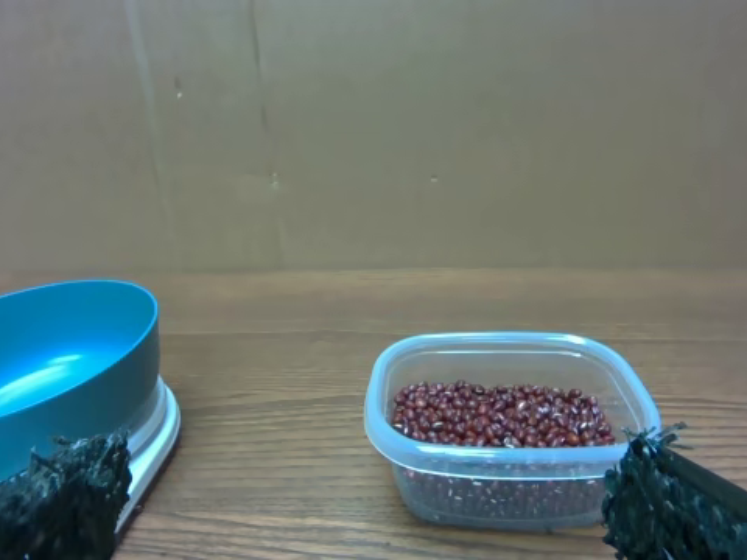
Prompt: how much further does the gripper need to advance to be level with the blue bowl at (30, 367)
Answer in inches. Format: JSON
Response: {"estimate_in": 9.4}

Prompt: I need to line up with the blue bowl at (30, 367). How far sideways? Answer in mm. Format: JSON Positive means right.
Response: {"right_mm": -262}

